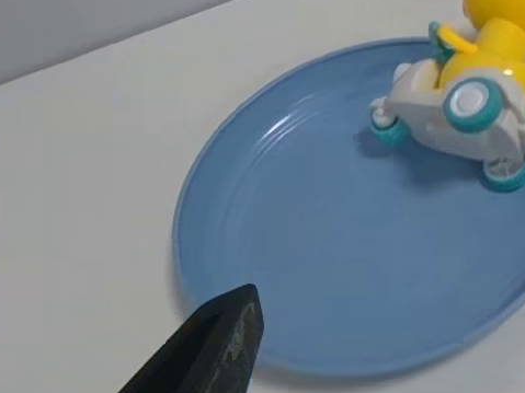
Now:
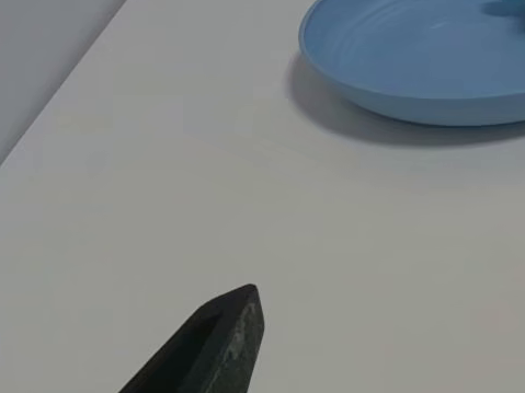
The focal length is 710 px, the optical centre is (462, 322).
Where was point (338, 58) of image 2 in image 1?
[223, 265]
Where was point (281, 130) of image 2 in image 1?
hidden
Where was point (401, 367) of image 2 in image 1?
out of view
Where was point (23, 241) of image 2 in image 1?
out of view
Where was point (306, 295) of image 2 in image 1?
out of view
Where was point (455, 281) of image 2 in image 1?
out of view
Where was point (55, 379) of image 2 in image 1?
out of view
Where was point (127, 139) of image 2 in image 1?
out of view
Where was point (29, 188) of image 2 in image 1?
out of view
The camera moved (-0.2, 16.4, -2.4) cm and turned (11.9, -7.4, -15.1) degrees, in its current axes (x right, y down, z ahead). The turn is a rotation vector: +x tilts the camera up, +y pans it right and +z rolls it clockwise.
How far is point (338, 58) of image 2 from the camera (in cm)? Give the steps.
Same point in image 1: (223, 265)
Lens distortion: small
Without the rotation = (223, 265) rotated by (-11.9, 7.4, 15.1) degrees = (324, 364)
Disparity in y = 364 - 58 = 306 px
Pixels from centre = 364 - 322 = 42 px
Depth = (focal length * move down - pixels from centre * move ahead) / disparity = (710 * 16.4 - 42 * (-2.4)) / 306 = (11644 - (-100.8)) / 306 = 11744.8 / 306 = 38.4 cm
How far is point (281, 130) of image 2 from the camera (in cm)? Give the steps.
Same point in image 1: hidden, so can't triangulate
Estimated depth ≈ 35.2 cm
